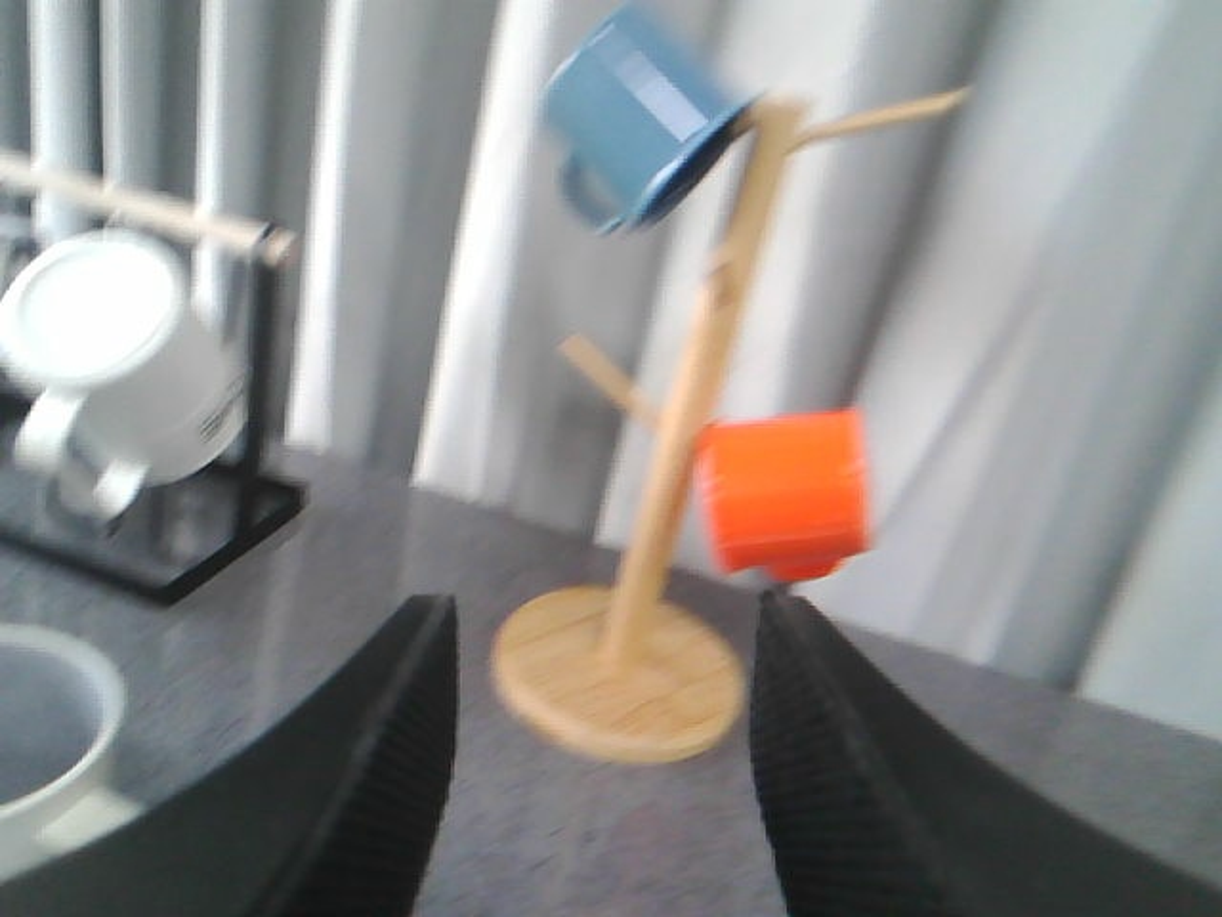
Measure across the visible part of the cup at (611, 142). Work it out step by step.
Real size: about 8.5 cm
Opposite edges: (566, 195), (692, 51)
Apparent size = sqrt((692 - 566)^2 + (195 - 51)^2) = 191 px
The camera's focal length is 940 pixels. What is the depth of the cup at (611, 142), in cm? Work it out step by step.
Depth = focal length * real size / apparent size = 940 * 8.5 / 191 = 41.8 cm
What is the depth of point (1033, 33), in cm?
47.4
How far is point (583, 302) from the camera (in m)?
0.611
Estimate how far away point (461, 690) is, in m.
0.466
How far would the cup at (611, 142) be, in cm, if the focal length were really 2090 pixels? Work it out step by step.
Depth = focal length * real size / apparent size = 2090 * 8.5 / 191 = 93.0 cm
